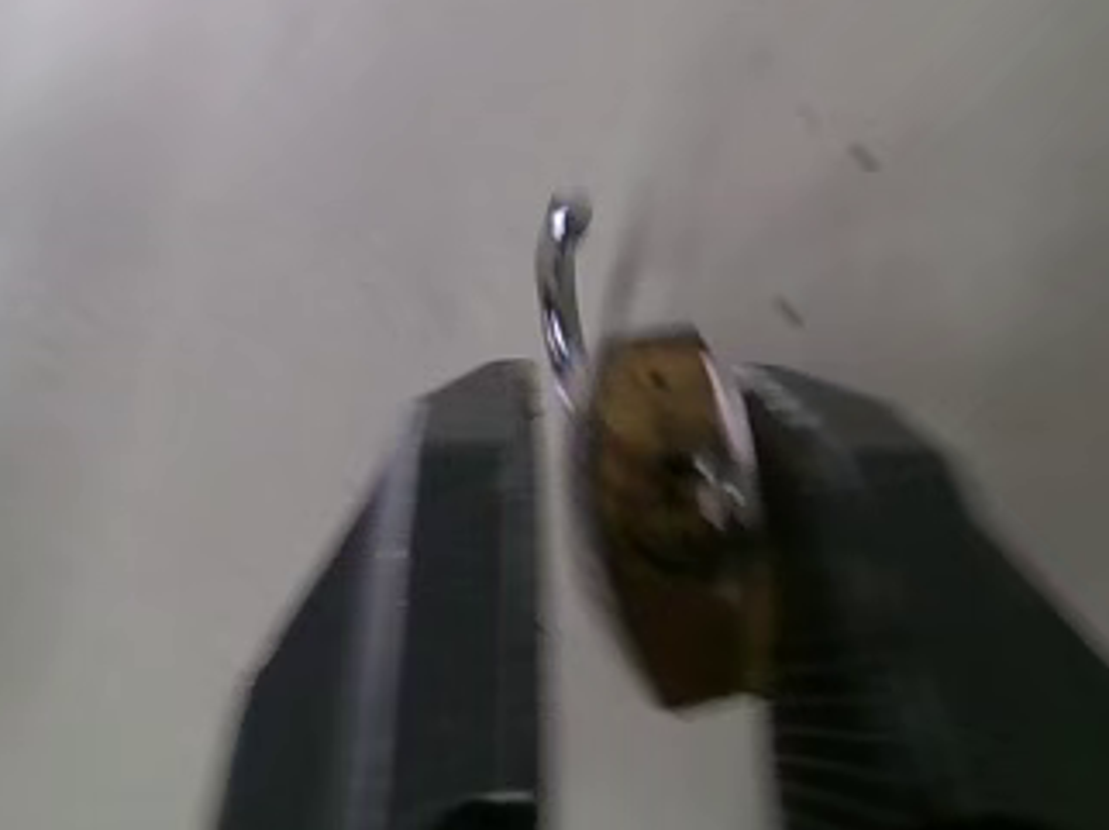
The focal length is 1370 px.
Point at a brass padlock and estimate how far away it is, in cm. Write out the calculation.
Pixel: (669, 501)
Endpoints: (574, 461), (750, 426)
Apparent size = √((750 − 574)² + (461 − 426)²) = 179 px
True size ≈ 1.2 cm
Depth = focal length × true size ÷ apparent size = 1370 × 1.2 ÷ 179 = 9.2 cm
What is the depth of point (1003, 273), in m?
0.107
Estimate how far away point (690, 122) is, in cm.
13.9
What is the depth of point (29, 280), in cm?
24.9
